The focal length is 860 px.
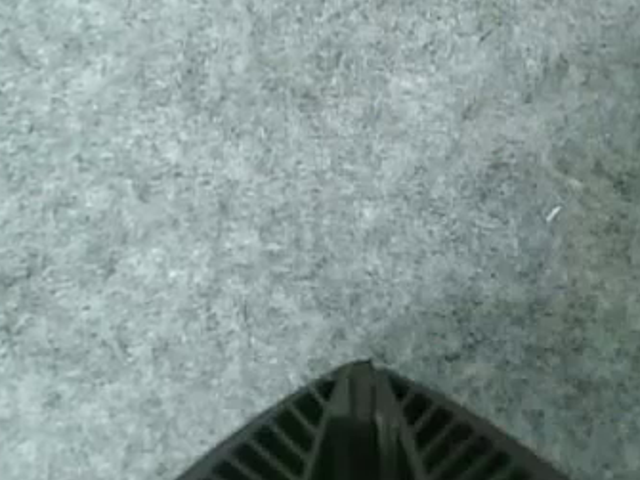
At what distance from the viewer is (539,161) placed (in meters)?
0.166

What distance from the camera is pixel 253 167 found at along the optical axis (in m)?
0.174

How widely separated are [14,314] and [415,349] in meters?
0.076

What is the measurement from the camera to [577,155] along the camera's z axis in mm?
165

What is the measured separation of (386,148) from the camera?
0.171 meters

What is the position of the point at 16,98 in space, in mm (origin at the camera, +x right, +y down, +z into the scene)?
(-61, -29, 185)

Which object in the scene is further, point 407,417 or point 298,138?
point 298,138

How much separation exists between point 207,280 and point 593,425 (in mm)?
77

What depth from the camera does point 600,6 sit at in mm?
174

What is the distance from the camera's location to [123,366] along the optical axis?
16.6 centimetres

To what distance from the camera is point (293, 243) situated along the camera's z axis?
0.168m

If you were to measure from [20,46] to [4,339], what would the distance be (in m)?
0.061

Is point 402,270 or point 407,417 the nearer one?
point 407,417

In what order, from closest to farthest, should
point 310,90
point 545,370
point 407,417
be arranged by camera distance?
1. point 407,417
2. point 545,370
3. point 310,90

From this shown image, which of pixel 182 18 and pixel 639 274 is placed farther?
pixel 182 18

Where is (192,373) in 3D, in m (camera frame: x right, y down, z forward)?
(-0.023, 0.025, 0.164)

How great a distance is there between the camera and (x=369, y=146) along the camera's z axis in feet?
0.565

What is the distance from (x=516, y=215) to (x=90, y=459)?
90 millimetres

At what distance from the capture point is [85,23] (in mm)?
188

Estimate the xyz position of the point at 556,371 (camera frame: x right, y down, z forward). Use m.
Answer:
(0.043, 0.024, 0.155)

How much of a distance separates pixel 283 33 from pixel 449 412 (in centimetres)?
9.8

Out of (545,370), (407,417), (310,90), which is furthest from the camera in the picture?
(310,90)
